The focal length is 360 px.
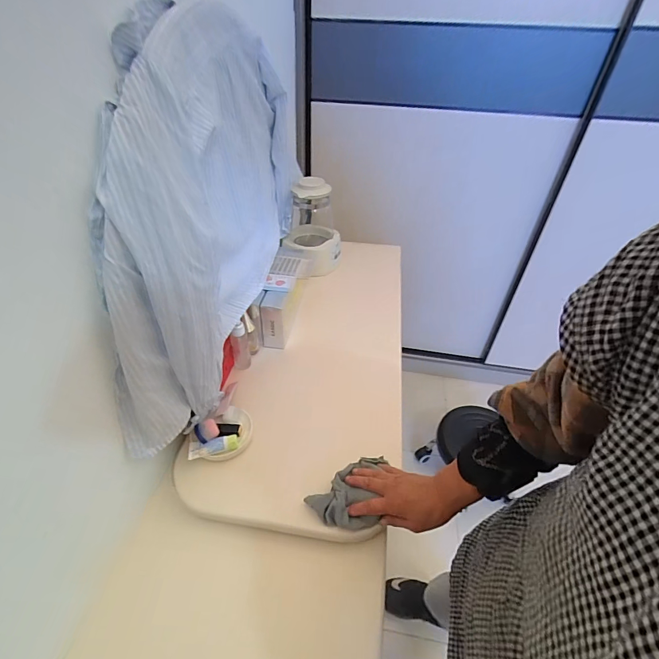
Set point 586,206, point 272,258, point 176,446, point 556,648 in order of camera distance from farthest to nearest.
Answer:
point 586,206
point 272,258
point 176,446
point 556,648

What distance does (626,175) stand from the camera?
1339 millimetres

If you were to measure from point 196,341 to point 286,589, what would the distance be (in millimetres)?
395

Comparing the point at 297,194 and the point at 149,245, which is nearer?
the point at 149,245

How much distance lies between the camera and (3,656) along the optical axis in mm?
415

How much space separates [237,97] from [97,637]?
33.03 inches

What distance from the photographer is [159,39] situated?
0.443m

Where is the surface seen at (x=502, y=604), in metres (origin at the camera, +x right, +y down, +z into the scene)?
(0.176, 0.281, 0.372)

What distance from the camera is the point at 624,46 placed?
3.363 ft

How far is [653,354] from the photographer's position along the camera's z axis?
20.8 cm

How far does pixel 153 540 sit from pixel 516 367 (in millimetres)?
1680

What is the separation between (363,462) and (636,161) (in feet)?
4.904

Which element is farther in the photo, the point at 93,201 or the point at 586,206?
the point at 586,206

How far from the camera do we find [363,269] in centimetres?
130.2

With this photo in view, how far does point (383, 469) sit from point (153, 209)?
507 millimetres

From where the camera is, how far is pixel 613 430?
0.216 metres

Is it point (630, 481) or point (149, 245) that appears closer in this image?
point (630, 481)

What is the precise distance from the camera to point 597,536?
0.211 meters

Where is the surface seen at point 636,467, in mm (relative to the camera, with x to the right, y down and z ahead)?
(167, 75, 199)

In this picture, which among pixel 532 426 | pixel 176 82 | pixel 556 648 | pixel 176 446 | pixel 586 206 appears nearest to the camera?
pixel 556 648

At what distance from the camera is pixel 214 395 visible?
2.068 feet

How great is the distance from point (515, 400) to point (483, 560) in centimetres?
22.3

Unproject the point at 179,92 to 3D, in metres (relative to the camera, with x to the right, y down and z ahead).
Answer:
(-0.195, -0.307, 0.467)
